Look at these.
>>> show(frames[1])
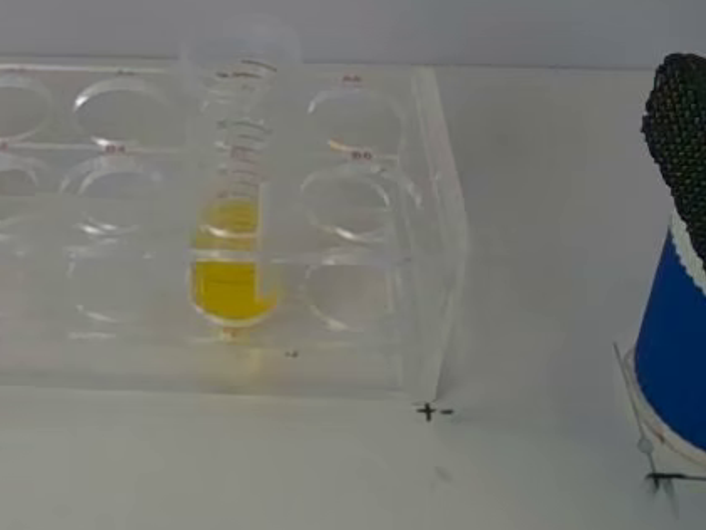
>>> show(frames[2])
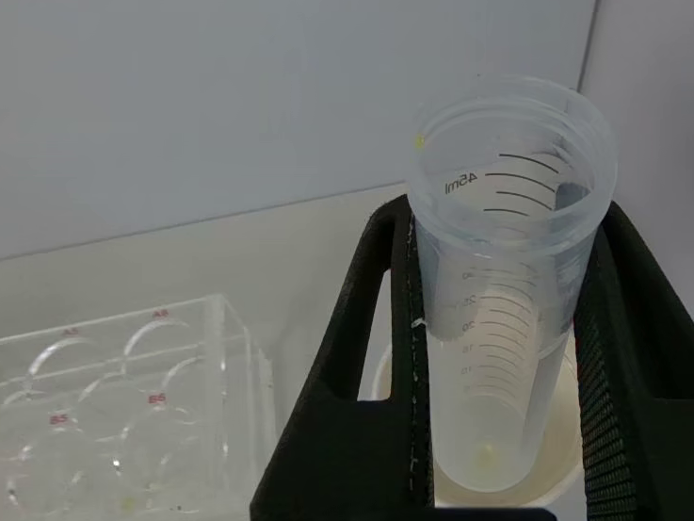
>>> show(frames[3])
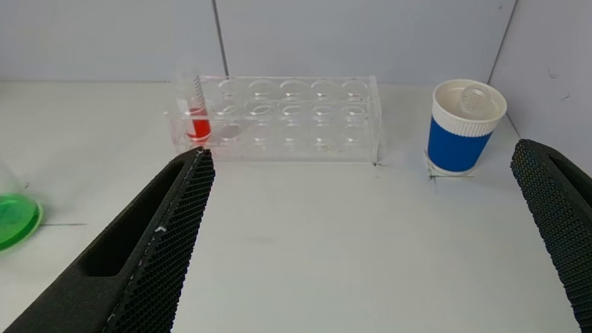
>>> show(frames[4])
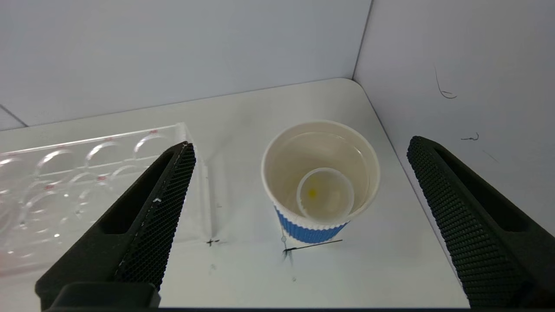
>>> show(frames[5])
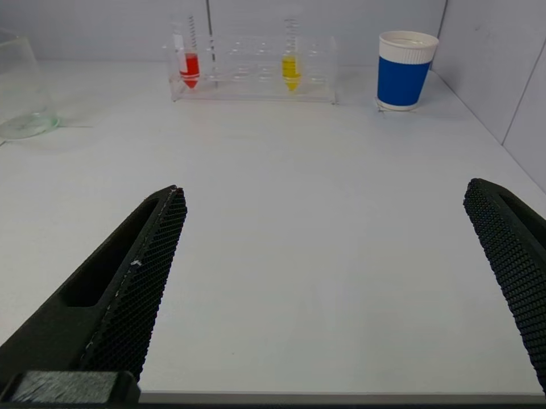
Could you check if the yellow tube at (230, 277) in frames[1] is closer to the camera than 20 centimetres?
No

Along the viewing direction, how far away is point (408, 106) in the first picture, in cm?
34.5 centimetres

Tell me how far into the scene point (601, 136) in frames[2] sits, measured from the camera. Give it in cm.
14.0 centimetres

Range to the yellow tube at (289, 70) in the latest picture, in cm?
52.1 centimetres

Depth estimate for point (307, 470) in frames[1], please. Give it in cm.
33.8 centimetres

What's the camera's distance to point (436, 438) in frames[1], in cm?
35.2 centimetres

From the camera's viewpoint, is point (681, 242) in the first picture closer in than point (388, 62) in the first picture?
Yes

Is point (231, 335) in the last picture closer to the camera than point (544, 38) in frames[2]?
Yes

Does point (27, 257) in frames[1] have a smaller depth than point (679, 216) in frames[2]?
No

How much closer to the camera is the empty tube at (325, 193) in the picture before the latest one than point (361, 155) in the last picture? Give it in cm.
23.7 centimetres

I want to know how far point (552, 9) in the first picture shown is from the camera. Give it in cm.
46.5 centimetres

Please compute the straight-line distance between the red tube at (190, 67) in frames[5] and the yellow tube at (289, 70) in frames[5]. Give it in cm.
14.0 centimetres

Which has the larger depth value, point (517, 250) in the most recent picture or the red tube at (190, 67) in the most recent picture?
The red tube at (190, 67) in the most recent picture

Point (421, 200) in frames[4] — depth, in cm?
26.8 centimetres

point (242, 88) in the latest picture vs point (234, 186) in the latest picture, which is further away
Point (242, 88) in the latest picture

